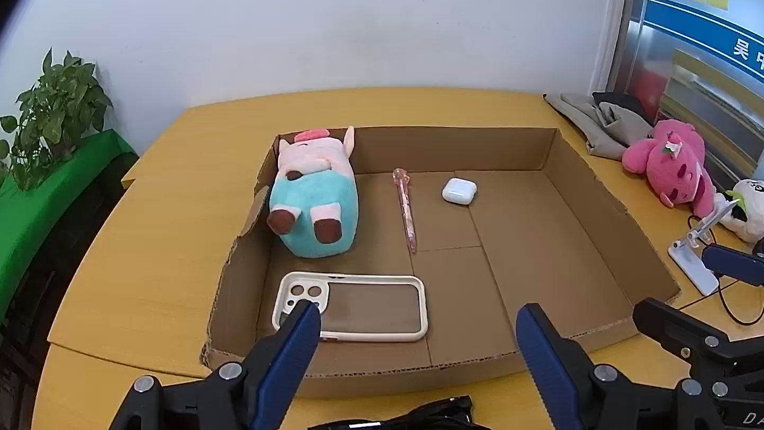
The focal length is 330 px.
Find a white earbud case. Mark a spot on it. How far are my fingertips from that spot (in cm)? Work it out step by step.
Where the fingertips would meet: at (416, 302), depth ≈ 13.1 cm
White earbud case: at (459, 190), depth ≈ 45.3 cm
Ahead = object depth - fingertip depth = 45.3 - 13.1 = 32.2 cm
Right of the fingertips ≈ 6.0 cm
Down from the fingertips ≈ -7.3 cm
Total distance = √(ahead² + right² + down²) = √(32.2² + 6.0² + (-7.3)²) = 33.6 cm
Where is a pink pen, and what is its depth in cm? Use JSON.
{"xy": [406, 208], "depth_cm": 43.2}
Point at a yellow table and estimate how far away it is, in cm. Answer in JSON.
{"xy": [151, 264], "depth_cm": 33.4}
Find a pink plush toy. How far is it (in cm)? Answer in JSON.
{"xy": [672, 166], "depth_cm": 46.7}
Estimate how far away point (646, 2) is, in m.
0.689
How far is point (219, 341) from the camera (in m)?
0.210
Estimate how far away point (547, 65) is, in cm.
88.4
